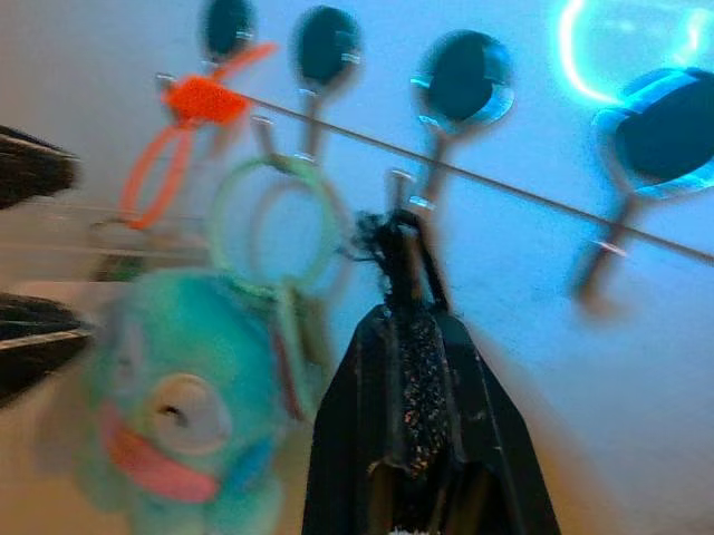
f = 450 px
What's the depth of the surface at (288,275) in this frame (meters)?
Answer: I'd say 0.131 m.
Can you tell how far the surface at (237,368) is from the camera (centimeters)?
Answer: Roughly 11.9 cm.
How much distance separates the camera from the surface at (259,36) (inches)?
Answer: It's 5.4 in away.
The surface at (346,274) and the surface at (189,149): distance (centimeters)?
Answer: Somewhere around 7.7 cm.
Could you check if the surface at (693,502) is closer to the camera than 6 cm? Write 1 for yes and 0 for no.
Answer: 0
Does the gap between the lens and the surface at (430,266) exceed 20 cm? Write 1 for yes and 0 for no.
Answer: 0
